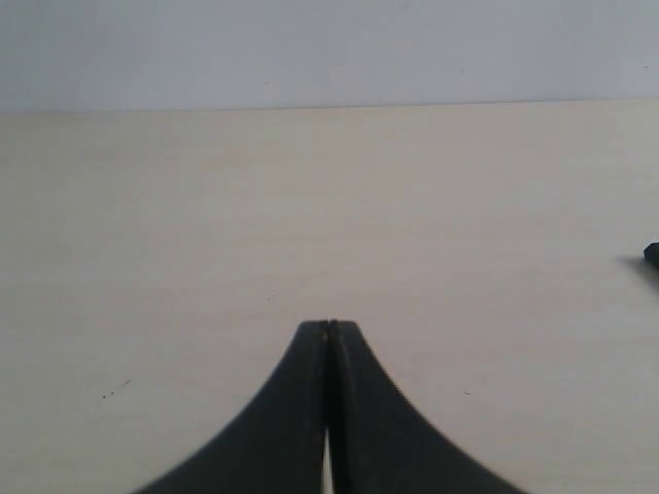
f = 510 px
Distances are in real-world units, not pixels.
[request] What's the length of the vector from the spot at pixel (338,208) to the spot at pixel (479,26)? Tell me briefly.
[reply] Roughly 327 millimetres.
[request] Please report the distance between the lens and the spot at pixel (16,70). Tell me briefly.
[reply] Around 625 millimetres.
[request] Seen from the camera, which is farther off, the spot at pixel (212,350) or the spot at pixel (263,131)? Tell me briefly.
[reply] That would be the spot at pixel (263,131).
